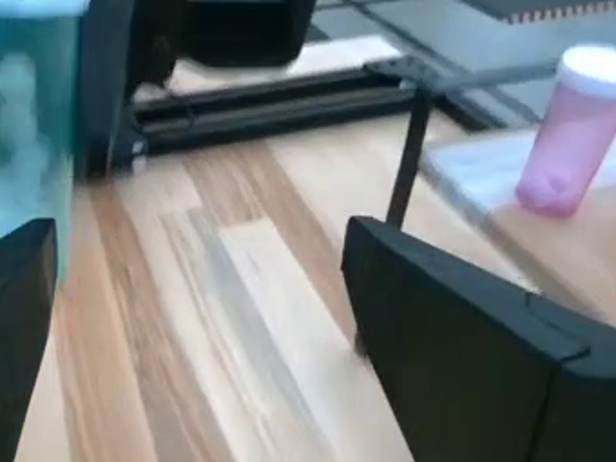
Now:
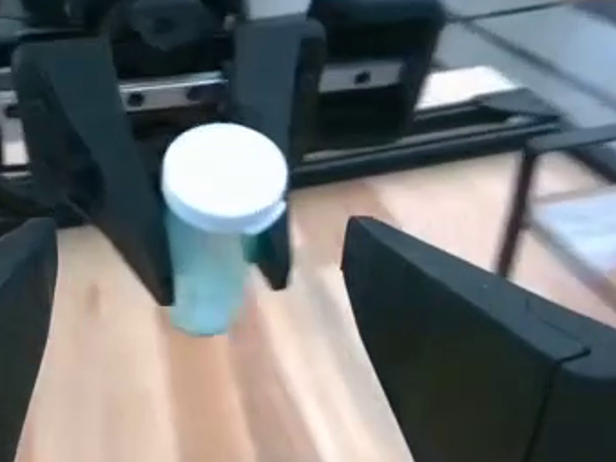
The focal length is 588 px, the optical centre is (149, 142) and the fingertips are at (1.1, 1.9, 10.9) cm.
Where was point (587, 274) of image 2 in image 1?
[475, 215]
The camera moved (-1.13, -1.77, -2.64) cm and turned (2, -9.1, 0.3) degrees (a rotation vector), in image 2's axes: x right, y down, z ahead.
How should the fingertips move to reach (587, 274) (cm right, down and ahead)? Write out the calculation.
Same point in image 1: (475, 215)
Lens distortion: small
Corrected for the turn = (475, 215) rotated by (-2, 9.1, -0.3) degrees = (613, 243)
Parallax in y = 243 - 274 = -31 px
Pixels from centre = 243 - 142 = 101 px
Depth = (focal length * move down - pixels from centre * move ahead) / parallax = (588 * (-1.77) - 101 * (-2.64)) / (-31) = (-1040.76 - (-266.64)) / (-31) = -774.12 / (-31) = 25.0 cm
Right of the camera ≈ 18.9 cm
Down from the camera ≈ 5.7 cm
From the fingertips = (right, down, depth) - fingertips = (18.9, 5.7, 25.0) - (1.1, 1.9, 10.9) = (17.8, 3.8, 14.1) cm
Between the fingers? no
